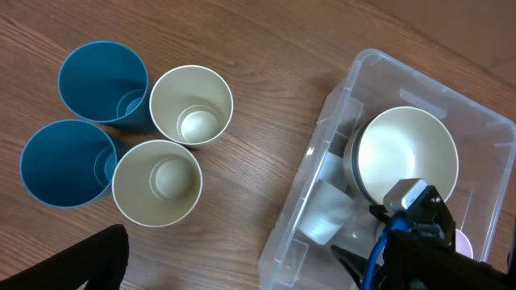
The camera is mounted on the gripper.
Would the right arm have the shorter reach to the dark blue cup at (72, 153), if arms stood at the photo's left and right edges?
=> no
Taking max over x of the image's centre point and the dark blue cup, which would be picked, the centre or the object?
=> the centre
